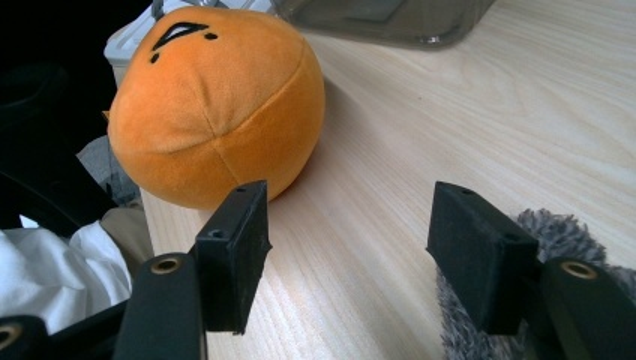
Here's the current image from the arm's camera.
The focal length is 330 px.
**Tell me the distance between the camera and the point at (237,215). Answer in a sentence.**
Judging by eye, the point at (237,215) is 81 millimeters from the camera.

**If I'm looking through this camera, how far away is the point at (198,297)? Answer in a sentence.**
The camera is separated from the point at (198,297) by 58 millimeters.

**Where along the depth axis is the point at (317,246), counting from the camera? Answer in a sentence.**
The depth of the point at (317,246) is 180 millimeters.

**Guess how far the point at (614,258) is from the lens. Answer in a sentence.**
The point at (614,258) sits 134 millimeters from the camera.

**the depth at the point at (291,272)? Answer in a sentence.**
In this image, the depth of the point at (291,272) is roughly 176 millimeters.

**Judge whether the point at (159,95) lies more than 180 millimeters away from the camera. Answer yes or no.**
no

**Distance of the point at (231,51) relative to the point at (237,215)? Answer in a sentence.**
The point at (231,51) lies at a distance from the point at (237,215) of about 95 millimeters.

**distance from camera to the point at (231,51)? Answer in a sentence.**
The estimated depth of the point at (231,51) from the camera is 146 millimeters.

